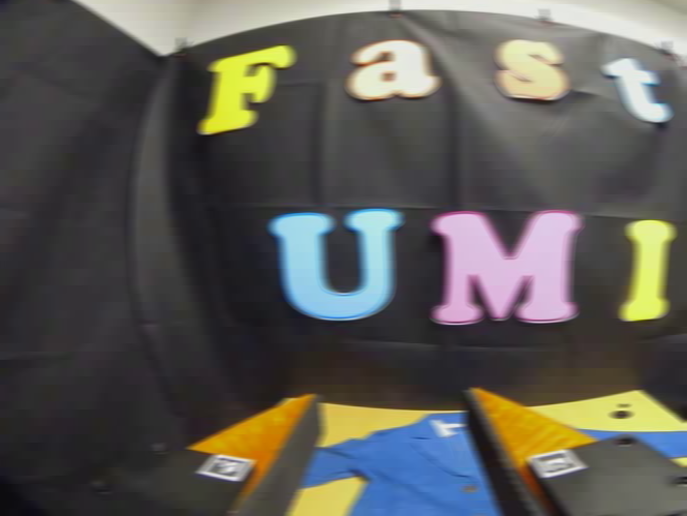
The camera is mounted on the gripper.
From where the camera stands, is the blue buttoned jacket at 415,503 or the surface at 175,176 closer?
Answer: The blue buttoned jacket at 415,503
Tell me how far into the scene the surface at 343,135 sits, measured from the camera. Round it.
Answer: About 83 centimeters
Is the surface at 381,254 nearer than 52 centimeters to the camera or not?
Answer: Nope
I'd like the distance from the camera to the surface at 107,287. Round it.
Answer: About 77 centimeters
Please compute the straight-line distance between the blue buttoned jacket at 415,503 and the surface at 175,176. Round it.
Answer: About 117 centimeters
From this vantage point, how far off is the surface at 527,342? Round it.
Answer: About 73 centimeters
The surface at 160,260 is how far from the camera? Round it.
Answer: About 92 centimeters
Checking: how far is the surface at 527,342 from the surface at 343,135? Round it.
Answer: About 79 centimeters
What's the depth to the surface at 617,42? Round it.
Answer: About 54 centimeters
